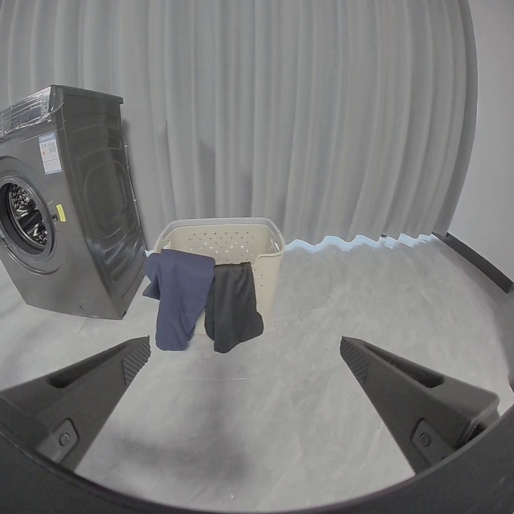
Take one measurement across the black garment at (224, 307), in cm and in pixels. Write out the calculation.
Actual size: about 14.9 cm
Edge pixels: (205, 312), (256, 301)
Size in the image = sqrt((256 - 205)^2 + (312 - 301)^2) = 52 px
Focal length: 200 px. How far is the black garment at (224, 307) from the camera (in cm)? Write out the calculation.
Depth = focal length * actual size / size in the image = 200 * 14.9 / 52 = 57.3 cm
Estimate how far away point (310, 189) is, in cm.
108.3
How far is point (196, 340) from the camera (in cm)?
67.8
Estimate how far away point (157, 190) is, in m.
1.07
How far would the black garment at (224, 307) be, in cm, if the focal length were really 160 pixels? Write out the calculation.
Depth = focal length * actual size / size in the image = 160 * 14.9 / 52 = 45.8 cm
